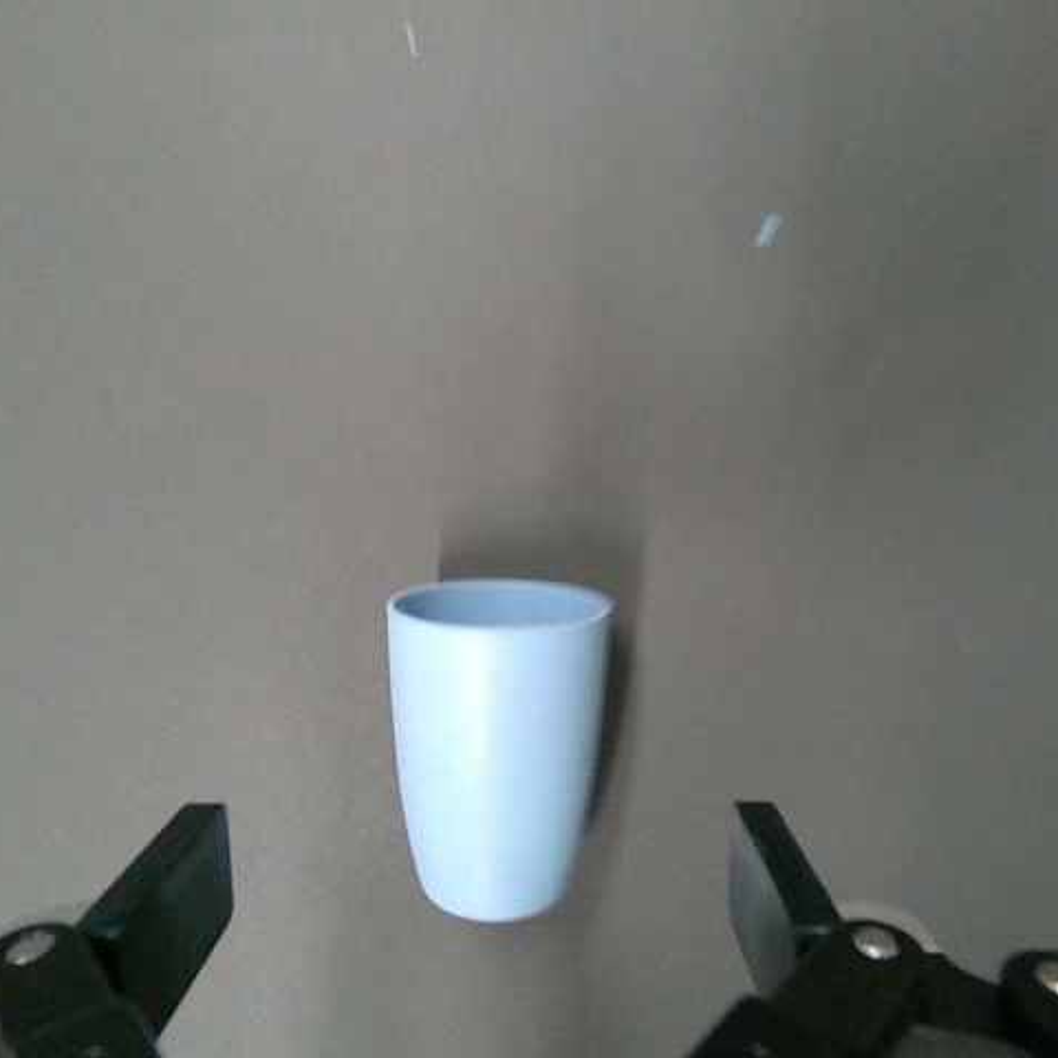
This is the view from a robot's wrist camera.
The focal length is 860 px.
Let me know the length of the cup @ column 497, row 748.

approximately 123mm

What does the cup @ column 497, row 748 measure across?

approximately 71mm

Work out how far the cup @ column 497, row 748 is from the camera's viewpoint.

approximately 274mm

